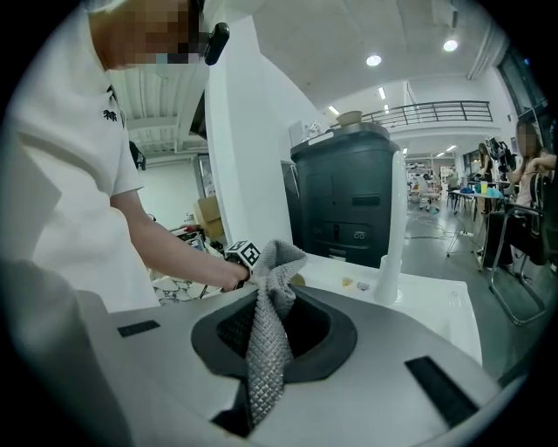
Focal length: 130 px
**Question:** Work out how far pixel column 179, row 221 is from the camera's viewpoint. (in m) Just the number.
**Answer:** 2.612

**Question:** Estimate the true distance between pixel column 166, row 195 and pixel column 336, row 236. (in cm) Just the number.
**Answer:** 341.7

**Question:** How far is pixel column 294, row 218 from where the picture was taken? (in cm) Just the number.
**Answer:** 105.4

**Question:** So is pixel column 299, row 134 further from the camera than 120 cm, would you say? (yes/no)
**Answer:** yes

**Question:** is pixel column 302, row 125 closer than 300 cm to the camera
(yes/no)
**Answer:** yes

